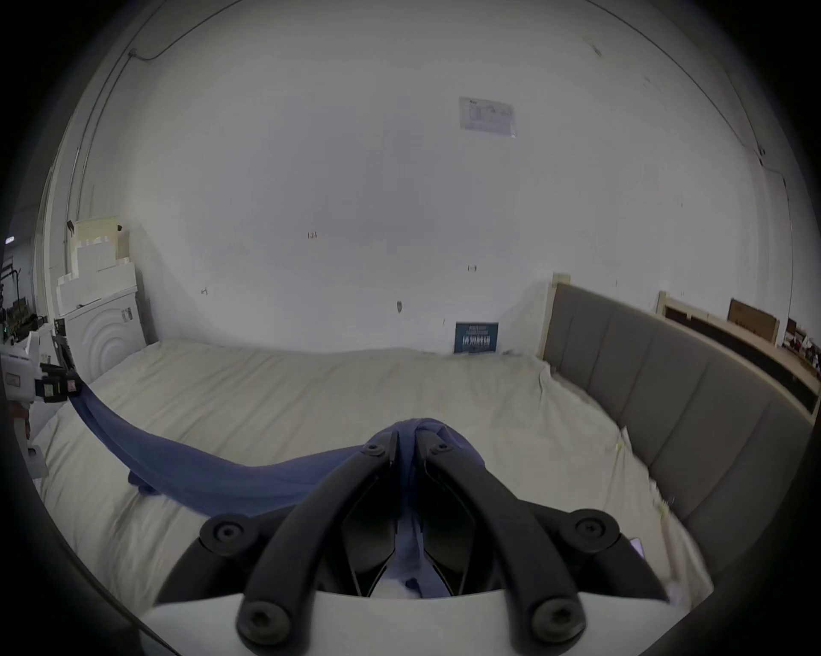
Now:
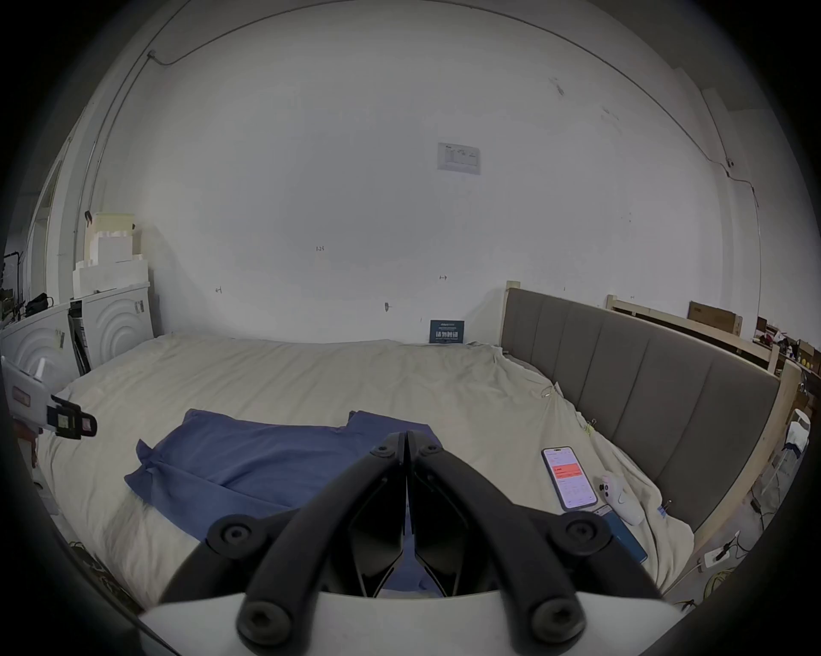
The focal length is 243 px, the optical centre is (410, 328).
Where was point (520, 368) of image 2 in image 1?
[575, 402]
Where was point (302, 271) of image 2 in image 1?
[293, 265]
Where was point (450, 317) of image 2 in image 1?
[481, 318]
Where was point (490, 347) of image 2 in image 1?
[531, 361]
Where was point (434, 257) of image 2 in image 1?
[460, 242]
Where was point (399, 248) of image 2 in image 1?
[414, 231]
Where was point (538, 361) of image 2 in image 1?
[600, 394]
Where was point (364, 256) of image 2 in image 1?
[369, 243]
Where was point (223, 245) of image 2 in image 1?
[206, 240]
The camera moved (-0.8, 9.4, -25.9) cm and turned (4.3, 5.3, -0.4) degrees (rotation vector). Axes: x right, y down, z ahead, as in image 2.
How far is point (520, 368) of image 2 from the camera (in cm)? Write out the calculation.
Same point in image 1: (575, 402)
Lens distortion: too large to triangulate
Depth ≈ 81.0 cm
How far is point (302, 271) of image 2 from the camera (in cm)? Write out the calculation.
Same point in image 1: (293, 265)
Lens distortion: too large to triangulate
Depth ≈ 110.4 cm
